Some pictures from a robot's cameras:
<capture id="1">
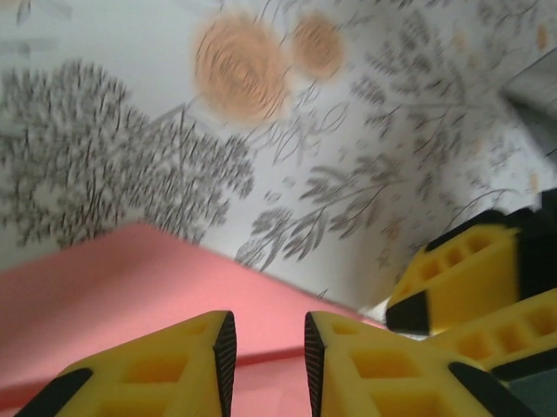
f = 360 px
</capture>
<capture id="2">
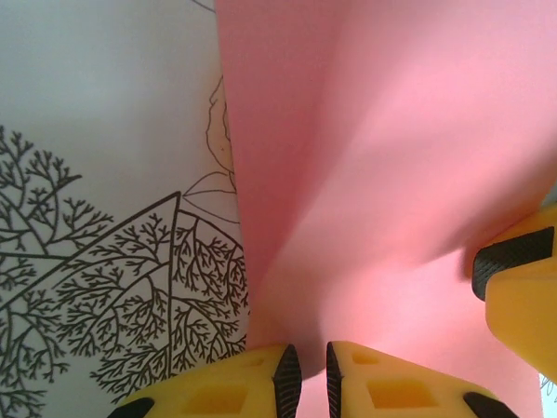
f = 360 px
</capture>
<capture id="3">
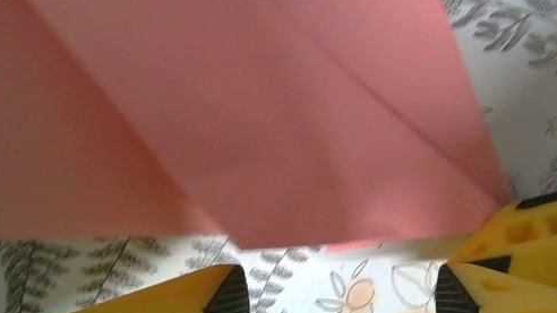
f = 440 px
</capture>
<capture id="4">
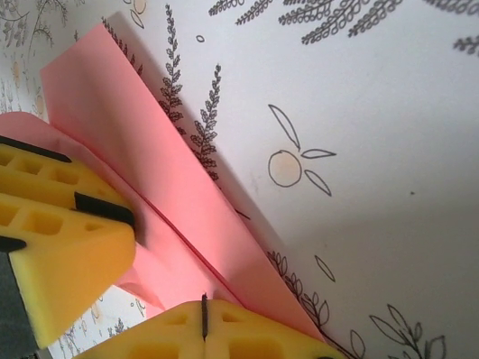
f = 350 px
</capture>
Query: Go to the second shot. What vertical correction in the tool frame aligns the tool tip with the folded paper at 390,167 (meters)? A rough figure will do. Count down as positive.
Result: -0.04
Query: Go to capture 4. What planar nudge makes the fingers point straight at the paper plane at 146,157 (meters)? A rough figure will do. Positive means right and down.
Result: [-0.02, -0.03]
